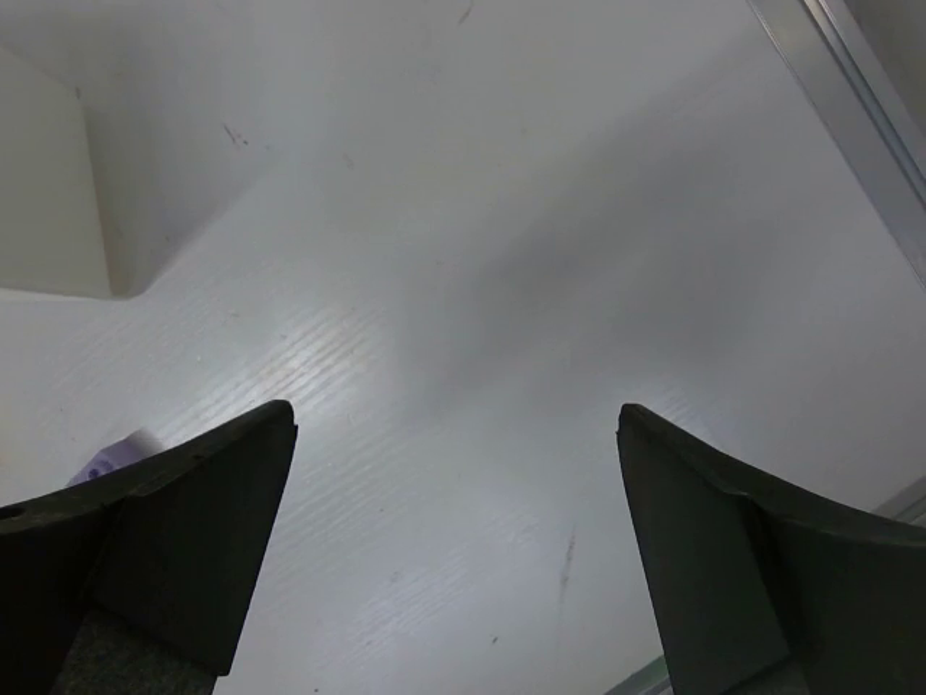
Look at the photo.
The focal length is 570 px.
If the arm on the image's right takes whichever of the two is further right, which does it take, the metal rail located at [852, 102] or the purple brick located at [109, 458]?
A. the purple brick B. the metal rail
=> B
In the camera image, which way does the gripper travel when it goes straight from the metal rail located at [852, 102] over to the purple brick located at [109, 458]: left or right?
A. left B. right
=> A
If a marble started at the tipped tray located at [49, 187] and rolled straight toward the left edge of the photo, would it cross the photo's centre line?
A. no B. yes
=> A
